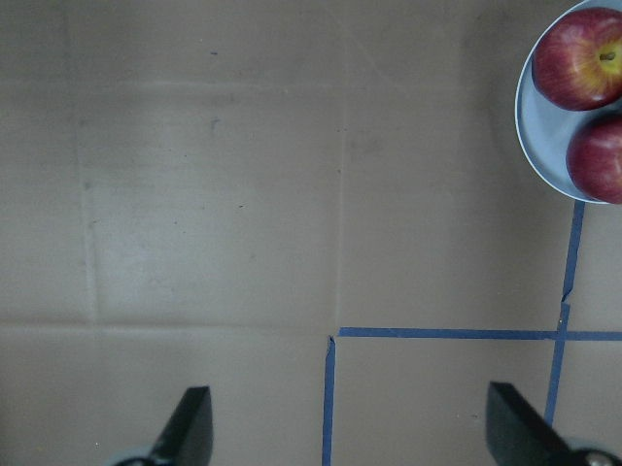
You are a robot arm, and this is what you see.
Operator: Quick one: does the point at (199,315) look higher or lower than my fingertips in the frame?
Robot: higher
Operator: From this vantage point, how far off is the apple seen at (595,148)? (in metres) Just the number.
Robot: 0.379
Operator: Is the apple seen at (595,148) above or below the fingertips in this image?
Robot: above
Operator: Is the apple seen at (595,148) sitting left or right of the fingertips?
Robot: right
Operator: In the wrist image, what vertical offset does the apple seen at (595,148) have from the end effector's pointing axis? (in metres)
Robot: up by 0.104
